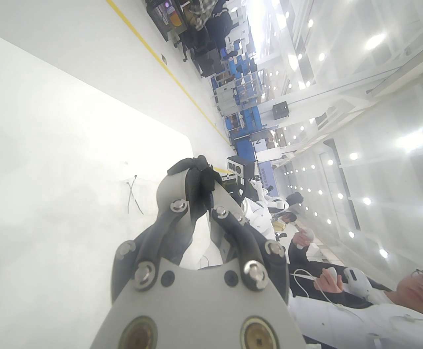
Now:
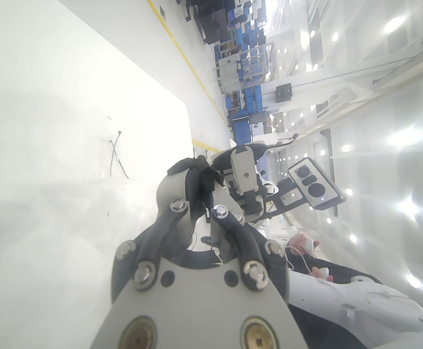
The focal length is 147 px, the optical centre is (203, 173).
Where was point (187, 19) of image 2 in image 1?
[184, 60]
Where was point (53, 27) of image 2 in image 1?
[86, 106]
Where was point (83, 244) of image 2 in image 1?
[106, 279]
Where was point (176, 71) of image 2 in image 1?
[178, 103]
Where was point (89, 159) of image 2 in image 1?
[111, 202]
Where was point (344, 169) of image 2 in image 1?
[356, 178]
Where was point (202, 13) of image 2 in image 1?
[197, 54]
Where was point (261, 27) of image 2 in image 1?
[251, 57]
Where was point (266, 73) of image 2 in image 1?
[261, 94]
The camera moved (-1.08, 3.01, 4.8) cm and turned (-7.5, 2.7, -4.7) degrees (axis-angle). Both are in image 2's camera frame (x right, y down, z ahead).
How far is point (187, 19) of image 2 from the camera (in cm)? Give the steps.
Same point in image 1: (184, 60)
Lens distortion: small
With the camera's turn undone = (184, 60) rotated by (7.5, -2.7, 4.7) degrees = (186, 23)
Disparity in y = 23 - 19 = 4 px, too small to triangulate
Estimated depth ≈ 279.1 cm
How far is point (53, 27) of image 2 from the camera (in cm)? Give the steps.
Same point in image 1: (86, 106)
Lens distortion: small
With the camera's turn undone = (86, 106) rotated by (7.5, -2.7, 4.7) degrees = (72, 66)
Disparity in y = 66 - 27 = 39 px
Pixels from centre = 66 - 173 = -107 px
Depth = (focal length × move down - pixels from centre × move ahead) / disparity = (147 × 3.01 - (-107) × 4.8) / 39 = (442.47 - (-513.6)) / 39 = 956.07 / 39 = 24.5 cm
